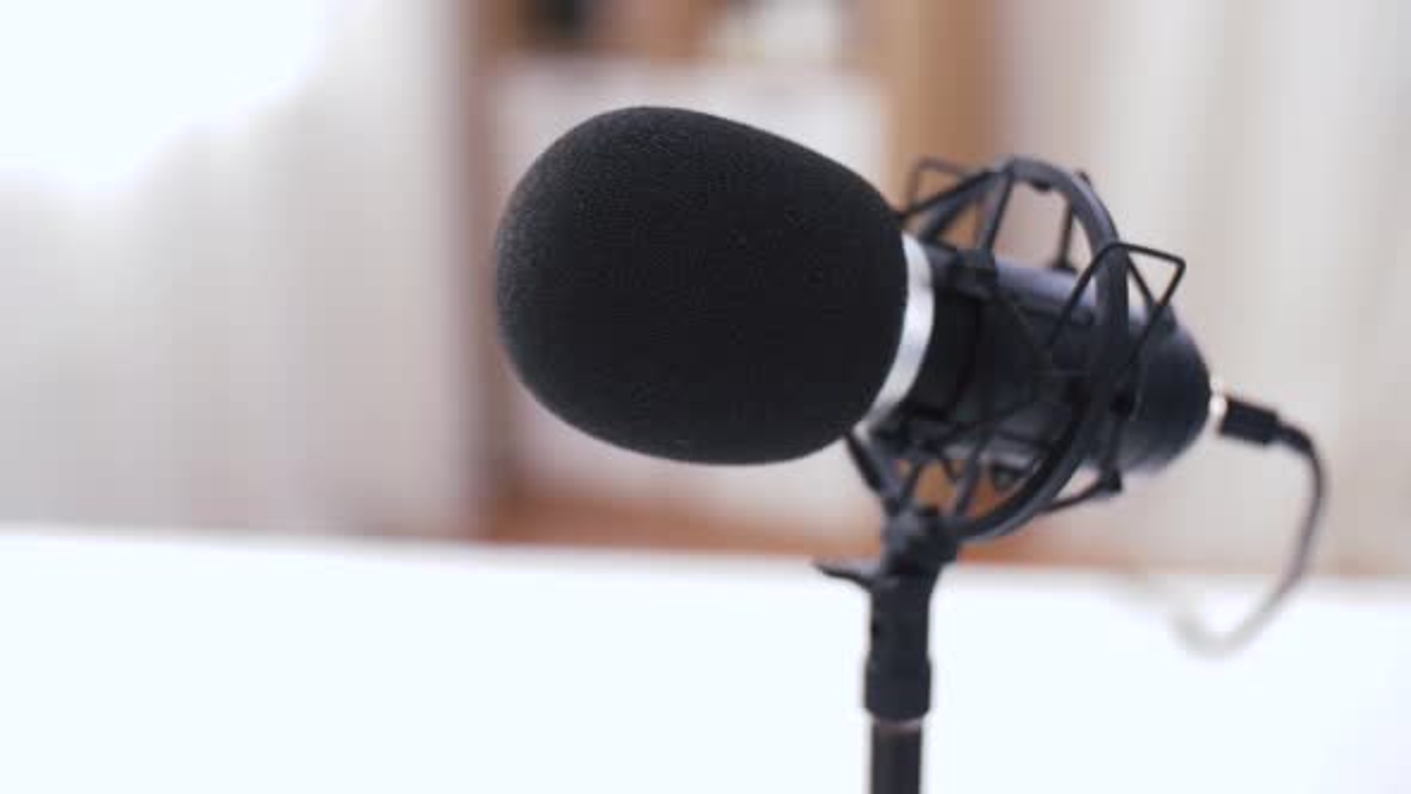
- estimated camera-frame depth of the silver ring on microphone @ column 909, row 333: 570 mm.
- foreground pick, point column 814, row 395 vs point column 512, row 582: Point column 814, row 395.
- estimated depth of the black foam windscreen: 530 mm.
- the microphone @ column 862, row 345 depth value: 551 mm.
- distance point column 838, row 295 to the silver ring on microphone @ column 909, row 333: 35 mm.
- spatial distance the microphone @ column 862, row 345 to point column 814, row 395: 18 mm.
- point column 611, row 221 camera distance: 532 mm.
